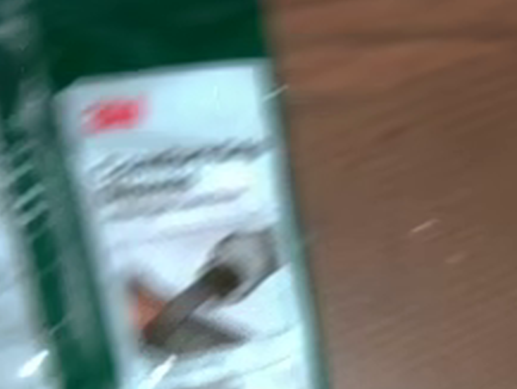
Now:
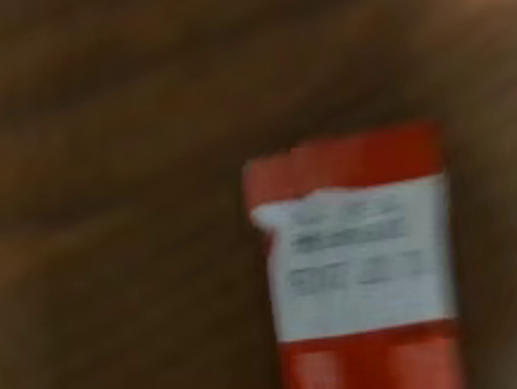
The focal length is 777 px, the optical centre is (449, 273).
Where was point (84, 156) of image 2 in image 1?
[502, 11]
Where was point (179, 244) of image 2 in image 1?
out of view
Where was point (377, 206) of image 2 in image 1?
out of view
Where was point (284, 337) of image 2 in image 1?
out of view
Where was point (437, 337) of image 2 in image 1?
out of view
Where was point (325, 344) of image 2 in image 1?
out of view
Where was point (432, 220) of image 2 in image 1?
out of view
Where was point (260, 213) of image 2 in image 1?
out of view
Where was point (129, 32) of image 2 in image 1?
out of view
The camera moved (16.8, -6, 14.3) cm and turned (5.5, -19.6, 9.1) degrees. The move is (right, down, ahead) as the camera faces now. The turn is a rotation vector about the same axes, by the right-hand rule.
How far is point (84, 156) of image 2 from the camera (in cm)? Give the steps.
In image 1: (502, 11)
Lens distortion: small
Without the rotation = (502, 11) rotated by (-5.5, 19.6, -9.1) degrees = (740, 48)
Disparity in x = 740 - 84 = 656 px
Pixels from centre = 740 - 449 = 291 px
Depth = (focal length × move right - pixels from centre × move ahead) / disparity = (777 × 16.8 - 291 × 14.3) / 656 = (13053.6 - 4161.3) / 656 = 8892.3 / 656 = 13.6 cm
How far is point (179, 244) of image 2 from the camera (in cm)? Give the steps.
In image 1: out of view, so can't triangulate
Depth by eye ≈ 13.6 cm
